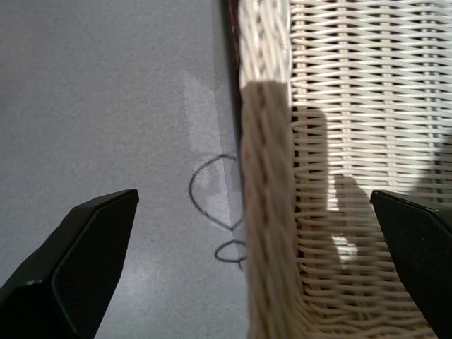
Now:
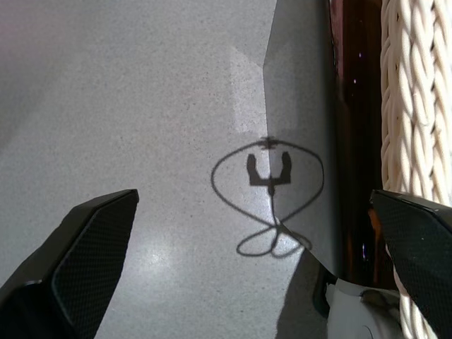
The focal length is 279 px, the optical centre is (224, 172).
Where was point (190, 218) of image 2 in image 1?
[151, 243]
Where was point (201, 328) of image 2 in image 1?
out of view
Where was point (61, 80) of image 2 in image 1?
[12, 108]
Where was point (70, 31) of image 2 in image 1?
[20, 58]
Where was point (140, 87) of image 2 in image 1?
[94, 114]
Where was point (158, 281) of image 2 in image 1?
[122, 310]
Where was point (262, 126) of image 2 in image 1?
[217, 147]
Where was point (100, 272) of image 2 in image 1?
on the gripper
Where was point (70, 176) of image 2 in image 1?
[25, 206]
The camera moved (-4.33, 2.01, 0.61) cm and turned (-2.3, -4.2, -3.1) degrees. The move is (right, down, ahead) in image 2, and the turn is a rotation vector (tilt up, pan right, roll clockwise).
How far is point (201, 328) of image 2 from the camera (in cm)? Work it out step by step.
In image 1: out of view, so can't triangulate
Estimated depth ≈ 55.5 cm
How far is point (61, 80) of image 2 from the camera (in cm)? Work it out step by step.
In image 1: (12, 108)
Lens distortion: small
Corrected for the turn = (12, 108) rotated by (2.3, 4.2, 3.1) degrees = (44, 89)
Disparity in x = 44 - 61 = -17 px
Pixels from centre = 44 - 224 = -180 px
Depth = (focal length × move right - pixels from centre × move ahead) / disparity = (279 × (-4.33) - (-180) × 0.61) / (-17) = (-1208.07 - (-109.8)) / (-17) = -1098.27 / (-17) = 64.6 cm
